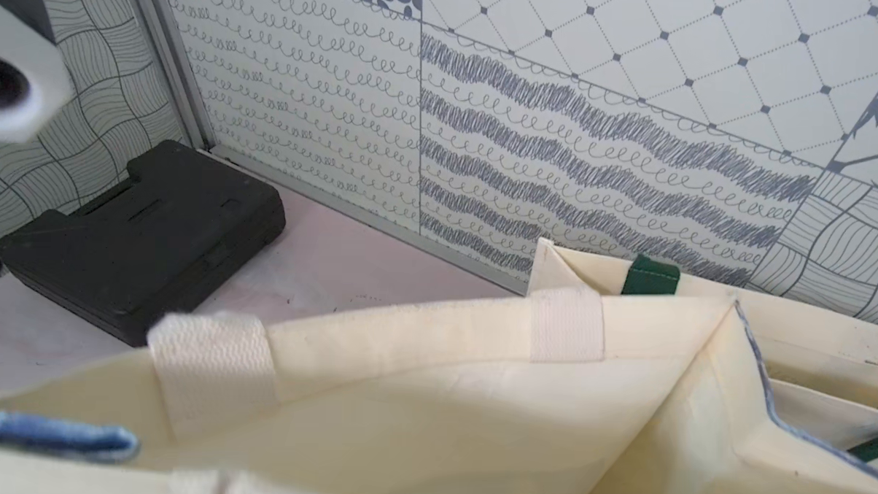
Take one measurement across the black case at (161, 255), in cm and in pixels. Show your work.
True size ≈ 17.3 cm
Opposite edges: (111, 189), (197, 304)
Size in the image = √((197 - 111)² + (304 - 189)²) = 144 px
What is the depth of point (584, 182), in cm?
53.9
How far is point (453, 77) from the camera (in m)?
0.529
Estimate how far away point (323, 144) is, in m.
0.678
